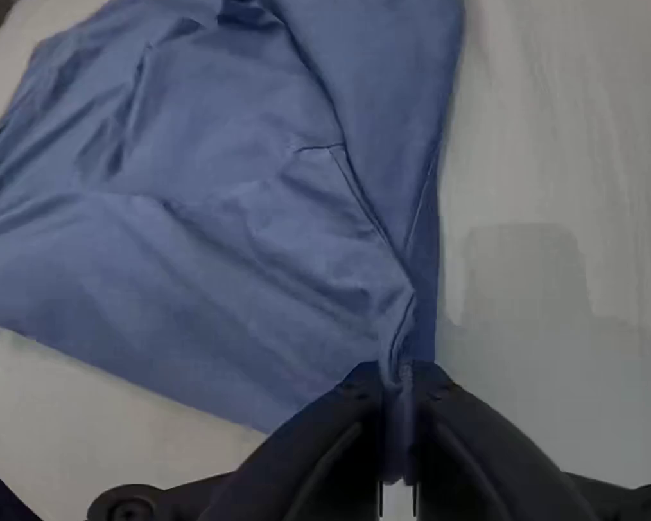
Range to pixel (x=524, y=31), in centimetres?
18.3 cm.
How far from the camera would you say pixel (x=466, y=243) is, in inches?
6.7 in.
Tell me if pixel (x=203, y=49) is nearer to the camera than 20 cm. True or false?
False.
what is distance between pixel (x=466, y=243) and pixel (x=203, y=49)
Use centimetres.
23.0 cm.
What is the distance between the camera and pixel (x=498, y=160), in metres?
0.172 m.
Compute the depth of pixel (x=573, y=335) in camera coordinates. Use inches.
5.7 in.
